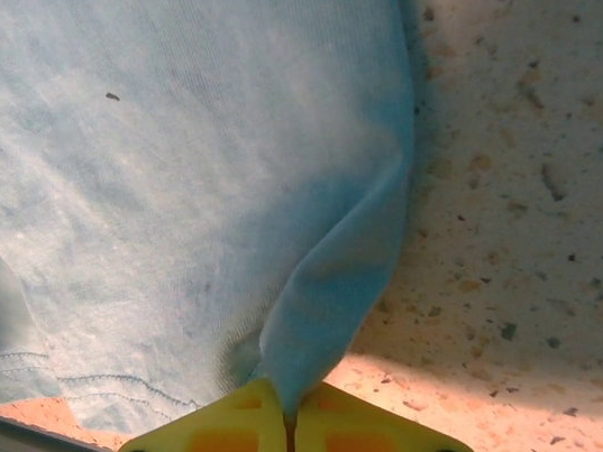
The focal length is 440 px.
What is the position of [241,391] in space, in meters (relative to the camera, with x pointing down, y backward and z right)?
(0.032, -0.082, -0.011)

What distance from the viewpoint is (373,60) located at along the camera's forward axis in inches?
2.69

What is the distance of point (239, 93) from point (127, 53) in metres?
0.026

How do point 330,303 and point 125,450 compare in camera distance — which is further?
point 330,303

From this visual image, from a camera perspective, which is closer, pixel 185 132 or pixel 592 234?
pixel 592 234

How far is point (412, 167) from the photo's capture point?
0.076 m

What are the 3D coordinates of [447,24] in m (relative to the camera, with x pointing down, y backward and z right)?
(-0.029, -0.064, 0.021)

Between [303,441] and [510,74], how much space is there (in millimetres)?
61

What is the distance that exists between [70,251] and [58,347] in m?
0.038

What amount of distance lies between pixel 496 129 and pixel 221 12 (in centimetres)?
4.9

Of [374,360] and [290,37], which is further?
[374,360]

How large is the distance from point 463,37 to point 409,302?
49 mm

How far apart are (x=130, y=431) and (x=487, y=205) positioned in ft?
0.428

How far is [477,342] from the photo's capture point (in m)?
0.086

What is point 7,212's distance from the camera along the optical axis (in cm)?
11.7

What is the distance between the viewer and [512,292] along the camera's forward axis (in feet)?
0.258

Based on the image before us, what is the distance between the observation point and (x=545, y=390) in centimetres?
8.5

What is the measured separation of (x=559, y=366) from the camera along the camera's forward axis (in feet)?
0.267

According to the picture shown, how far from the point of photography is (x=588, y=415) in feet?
0.273

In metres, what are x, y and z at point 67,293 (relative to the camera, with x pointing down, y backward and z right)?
(0.019, -0.122, -0.067)

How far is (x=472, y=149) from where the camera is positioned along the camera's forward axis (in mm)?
71
